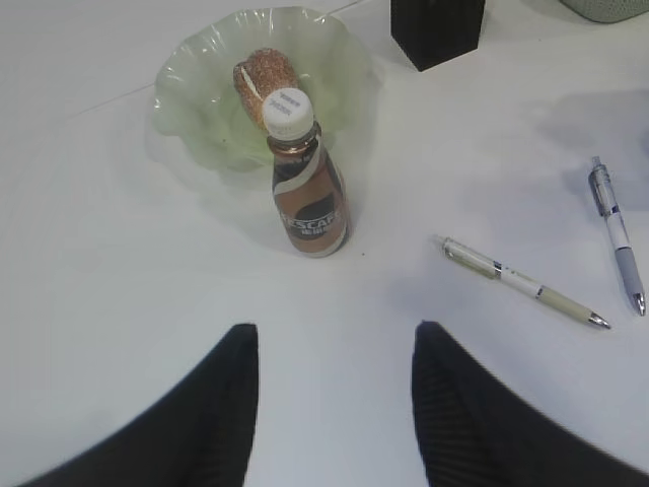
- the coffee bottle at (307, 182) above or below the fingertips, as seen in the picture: above
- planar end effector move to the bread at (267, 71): left 6.1 cm; up 4.1 cm
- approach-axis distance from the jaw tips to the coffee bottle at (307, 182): 24.1 cm
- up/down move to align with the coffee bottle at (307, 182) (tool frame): down 2.4 cm
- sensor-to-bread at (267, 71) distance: 47.7 cm
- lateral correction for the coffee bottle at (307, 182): left 1.7 cm
